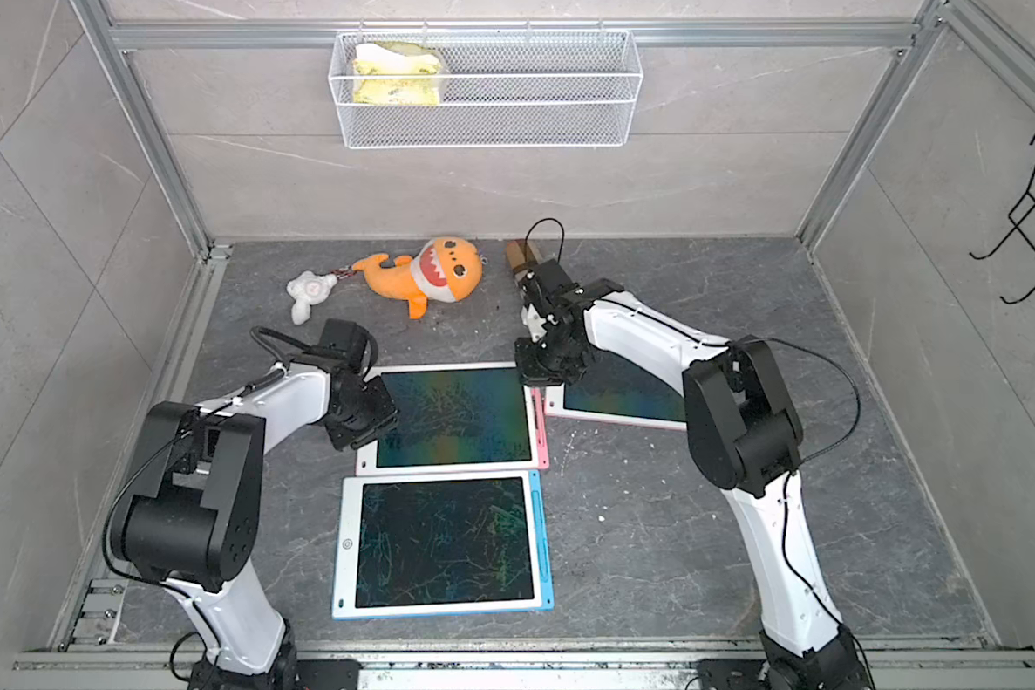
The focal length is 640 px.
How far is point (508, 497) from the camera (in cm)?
90.1
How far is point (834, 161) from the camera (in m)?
1.129
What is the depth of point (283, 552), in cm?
86.1
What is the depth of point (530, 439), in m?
0.962
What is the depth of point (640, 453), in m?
0.951
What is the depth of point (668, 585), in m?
0.829
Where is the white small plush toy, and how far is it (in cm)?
(307, 290), 110.0 cm
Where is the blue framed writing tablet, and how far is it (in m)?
(415, 544), 0.860 m
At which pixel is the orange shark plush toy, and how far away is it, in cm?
(443, 269), 107.0 cm
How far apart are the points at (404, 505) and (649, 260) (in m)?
0.641
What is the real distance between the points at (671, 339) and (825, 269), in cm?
76.7
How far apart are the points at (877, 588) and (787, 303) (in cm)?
48.3
